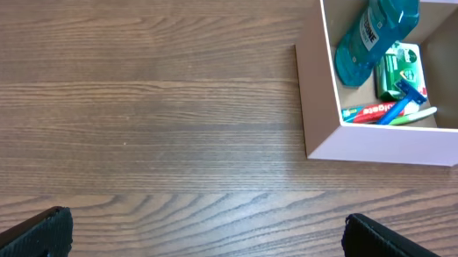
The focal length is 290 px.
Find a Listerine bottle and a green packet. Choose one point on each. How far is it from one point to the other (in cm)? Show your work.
Listerine bottle: pixel (387, 20), depth ≈ 30.3 cm
Green packet: pixel (399, 65), depth ≈ 38.8 cm
Gap across the image ≈ 7.8 cm
Depth gap = 38.8 - 30.3 = 8.5 cm
Straight-line distance = √(gap across the image² + depth gap²) = √(7.8² + 8.5²) = 11.5 cm
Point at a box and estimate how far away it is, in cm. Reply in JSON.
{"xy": [442, 140], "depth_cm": 28.5}
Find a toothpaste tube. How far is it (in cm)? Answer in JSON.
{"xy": [368, 113], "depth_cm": 36.7}
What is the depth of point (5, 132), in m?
0.37
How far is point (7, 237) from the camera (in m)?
0.07
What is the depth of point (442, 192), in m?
0.34
